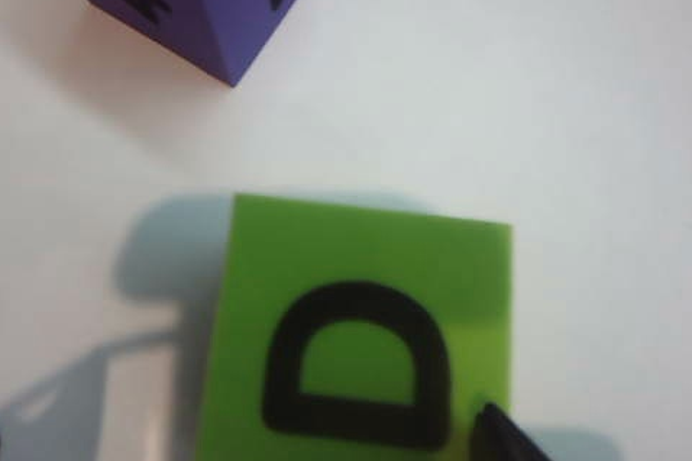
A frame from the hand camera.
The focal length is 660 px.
alignment move for the green block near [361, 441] in inches? -> 0.8 right, then 0.5 down
From the tips of the fingers, how far forward along the approach axis is the green block in inches? Digits only. -> 0.3
